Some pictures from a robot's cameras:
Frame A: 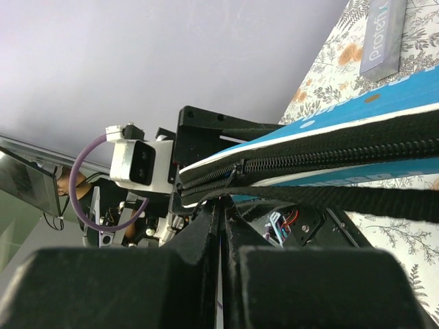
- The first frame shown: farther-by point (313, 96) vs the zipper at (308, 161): 52.0 centimeters
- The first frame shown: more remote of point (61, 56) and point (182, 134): point (61, 56)
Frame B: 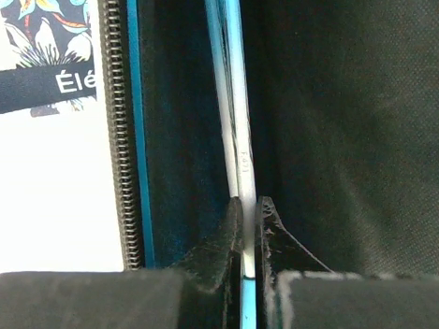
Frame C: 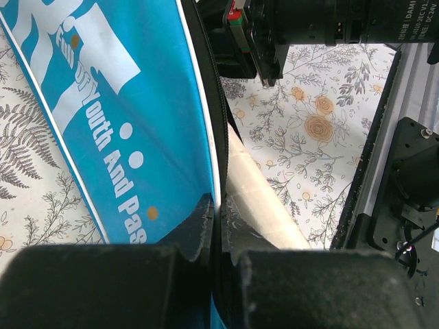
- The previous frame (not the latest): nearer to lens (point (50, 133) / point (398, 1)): point (398, 1)
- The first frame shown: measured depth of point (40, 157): 72.9 centimeters
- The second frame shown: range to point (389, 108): 15.0 centimeters
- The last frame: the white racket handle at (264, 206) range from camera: 14.9 centimeters
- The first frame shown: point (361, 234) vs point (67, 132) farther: point (67, 132)
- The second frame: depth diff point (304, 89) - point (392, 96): 2.4 centimeters
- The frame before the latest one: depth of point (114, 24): 10.9 centimeters
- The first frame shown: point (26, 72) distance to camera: 64.5 centimeters
